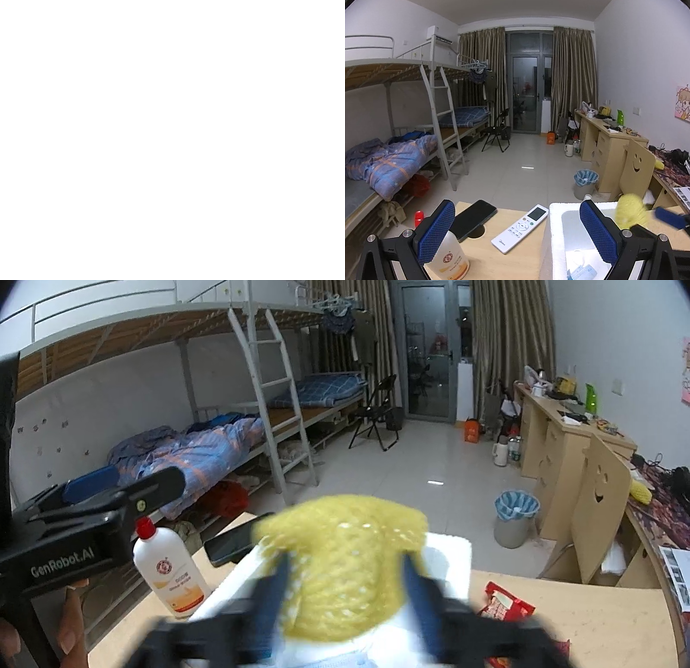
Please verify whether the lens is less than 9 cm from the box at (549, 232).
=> No
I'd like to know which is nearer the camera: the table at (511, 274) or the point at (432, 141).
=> The table at (511, 274)
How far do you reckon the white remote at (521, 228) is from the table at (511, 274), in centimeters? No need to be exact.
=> 13 cm
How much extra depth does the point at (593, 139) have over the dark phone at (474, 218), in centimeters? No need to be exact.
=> 184 cm
